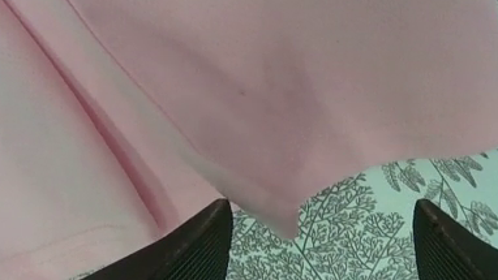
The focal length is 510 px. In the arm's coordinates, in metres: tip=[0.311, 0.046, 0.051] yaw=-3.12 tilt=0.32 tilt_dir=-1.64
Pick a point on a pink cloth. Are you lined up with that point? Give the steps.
Pink cloth: pixel (166, 16)
Going straight down, the gripper lands at: (318, 133)
Error right in the picture ~ -0.047 m
Error up in the picture ~ 0.044 m
Picture right, in the arm's axes = (cos(yaw), sin(yaw)) = (cos(-3.12), sin(-3.12)) = (-1.000, -0.022)
Picture up, in the arm's axes = (-sin(yaw), cos(yaw)) = (0.022, -1.000)
Move = error right * picture right + error up * picture up = -0.047 * (-1.000, -0.022) + 0.044 * (0.022, -1.000) = (0.048, -0.043) m
New position = tip + move = (0.311, 0.046) + (0.048, -0.043) = (0.359, 0.003) m
Length of the move = sqrt(0.048**2 + (-0.043)**2) = 0.064 m
Lined up (within 0.02 m)? 0.064 >= 0.02, so no
